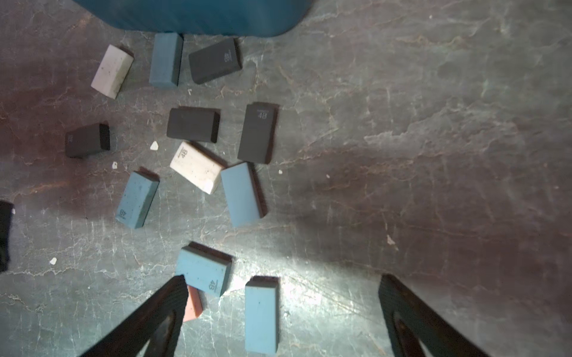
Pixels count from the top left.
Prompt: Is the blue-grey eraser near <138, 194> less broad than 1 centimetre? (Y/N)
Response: N

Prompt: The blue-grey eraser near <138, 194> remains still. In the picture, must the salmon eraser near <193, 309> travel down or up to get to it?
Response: up

